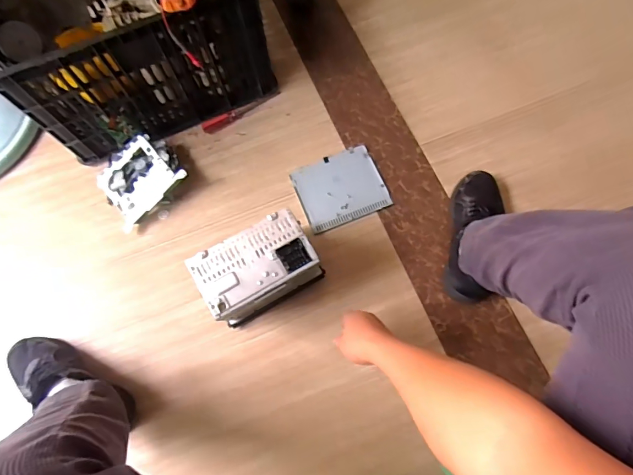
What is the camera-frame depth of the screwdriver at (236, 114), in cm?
91.0
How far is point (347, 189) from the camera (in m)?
0.832
